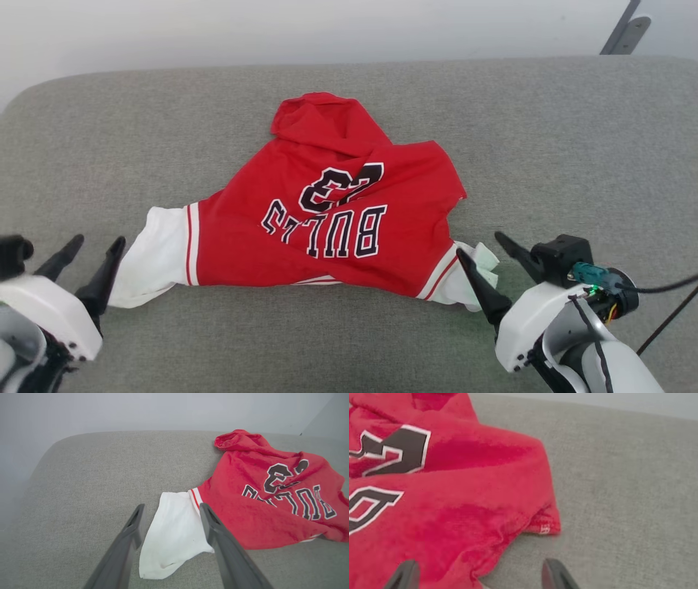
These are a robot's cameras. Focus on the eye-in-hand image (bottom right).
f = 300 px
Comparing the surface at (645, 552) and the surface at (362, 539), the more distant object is the surface at (645, 552).
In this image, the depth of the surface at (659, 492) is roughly 27.0 centimeters.
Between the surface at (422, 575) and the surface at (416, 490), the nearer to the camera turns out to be the surface at (422, 575).
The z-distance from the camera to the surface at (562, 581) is 9.4 centimeters.
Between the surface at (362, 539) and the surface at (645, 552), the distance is 18.9 centimeters.
